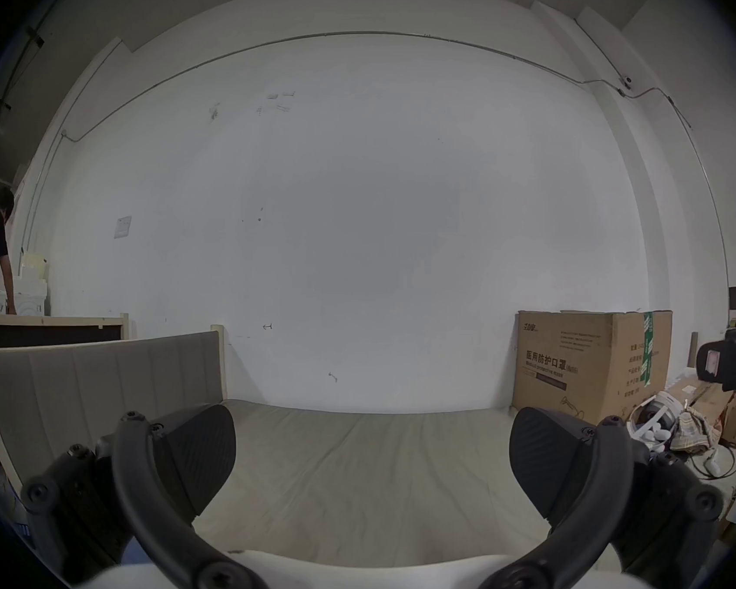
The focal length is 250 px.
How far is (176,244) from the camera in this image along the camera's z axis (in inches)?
46.72

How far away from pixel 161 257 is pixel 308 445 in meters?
1.383

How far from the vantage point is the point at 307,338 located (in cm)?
114.2

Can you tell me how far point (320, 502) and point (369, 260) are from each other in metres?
0.970

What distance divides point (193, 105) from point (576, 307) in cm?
308.7

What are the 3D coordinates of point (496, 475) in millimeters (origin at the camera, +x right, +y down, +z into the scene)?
(372, 537, 534)

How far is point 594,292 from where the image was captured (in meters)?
1.105

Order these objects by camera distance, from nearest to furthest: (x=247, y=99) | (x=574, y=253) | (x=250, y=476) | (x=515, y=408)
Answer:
1. (x=250, y=476)
2. (x=515, y=408)
3. (x=574, y=253)
4. (x=247, y=99)

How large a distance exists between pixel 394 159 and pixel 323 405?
1.303 metres

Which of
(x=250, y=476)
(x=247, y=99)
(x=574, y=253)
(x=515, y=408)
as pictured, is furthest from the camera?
(x=247, y=99)

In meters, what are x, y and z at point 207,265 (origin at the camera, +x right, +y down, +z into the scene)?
(-0.880, -0.155, 1.174)

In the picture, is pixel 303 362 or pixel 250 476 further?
pixel 303 362

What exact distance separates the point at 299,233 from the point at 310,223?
0.071 m

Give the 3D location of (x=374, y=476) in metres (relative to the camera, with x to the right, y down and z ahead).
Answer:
(0.014, 0.531, 0.599)

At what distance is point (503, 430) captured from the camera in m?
0.815

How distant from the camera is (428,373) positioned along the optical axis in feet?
3.665

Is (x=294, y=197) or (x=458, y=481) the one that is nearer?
(x=458, y=481)

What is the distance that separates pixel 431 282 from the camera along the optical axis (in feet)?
3.736

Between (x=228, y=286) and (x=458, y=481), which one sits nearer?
(x=458, y=481)

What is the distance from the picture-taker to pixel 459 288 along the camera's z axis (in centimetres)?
113.3

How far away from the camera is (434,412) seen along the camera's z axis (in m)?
1.104

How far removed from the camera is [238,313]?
3.794 feet

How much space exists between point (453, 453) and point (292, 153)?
1.582 meters
